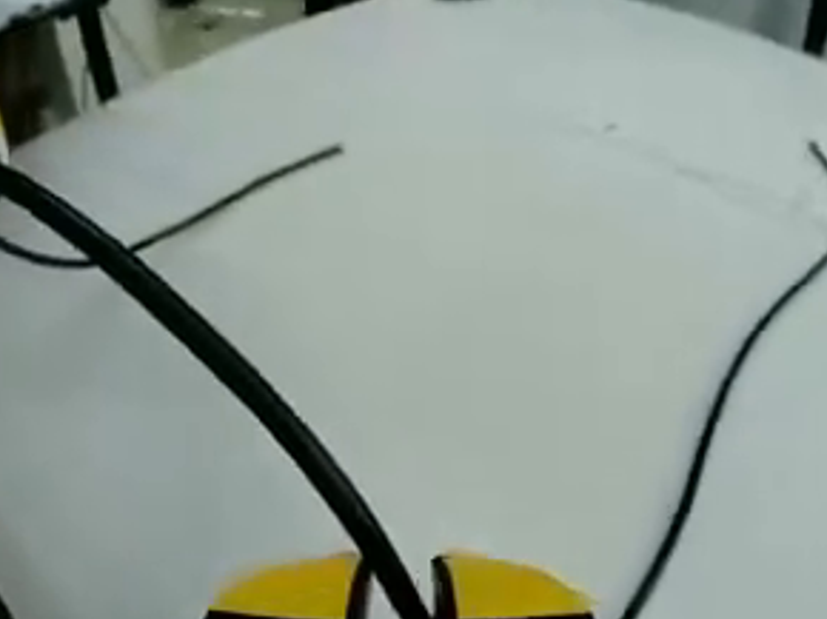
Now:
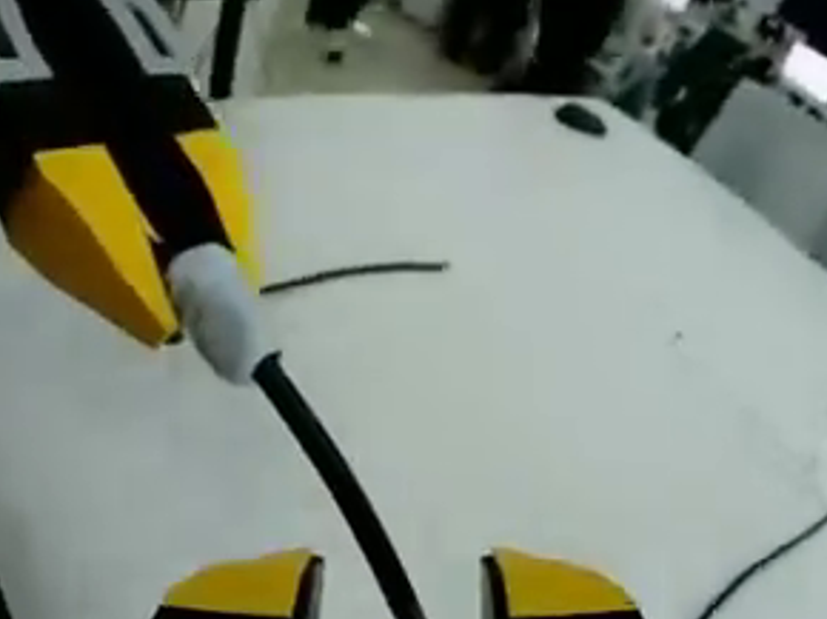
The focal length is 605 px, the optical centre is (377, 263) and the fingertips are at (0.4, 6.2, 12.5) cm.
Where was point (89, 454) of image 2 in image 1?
[59, 457]
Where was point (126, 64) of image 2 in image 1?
out of view
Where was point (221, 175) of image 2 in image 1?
out of view
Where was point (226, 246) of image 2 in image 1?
out of view
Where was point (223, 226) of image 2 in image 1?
out of view
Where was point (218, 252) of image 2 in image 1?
out of view
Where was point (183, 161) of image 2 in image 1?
out of view
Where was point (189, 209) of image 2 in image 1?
out of view
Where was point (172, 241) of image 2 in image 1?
out of view
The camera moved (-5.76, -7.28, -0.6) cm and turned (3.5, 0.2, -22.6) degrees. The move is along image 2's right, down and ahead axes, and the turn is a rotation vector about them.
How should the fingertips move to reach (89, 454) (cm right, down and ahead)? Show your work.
In image 1: (59, 457)
Lens distortion: too large to triangulate
Depth ~ 29.3 cm
Right of the camera ~ -15.8 cm
Down from the camera ~ 10.5 cm
Offset = (right, down, depth) - fingertips = (-15.8, 10.5, 29.3) - (0.4, 6.2, 12.5) = (-16.2, 4.3, 16.8) cm
Would the fingertips close on that exact spot? no
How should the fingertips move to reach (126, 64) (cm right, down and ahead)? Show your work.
In image 1: out of view, so can't triangulate
Depth ~ 14.8 cm
Right of the camera ~ -6.8 cm
Down from the camera ~ -5.4 cm
Offset = (right, down, depth) - fingertips = (-6.8, -5.4, 14.8) - (0.4, 6.2, 12.5) = (-7.2, -11.6, 2.3) cm
Would the fingertips close on that exact spot? no
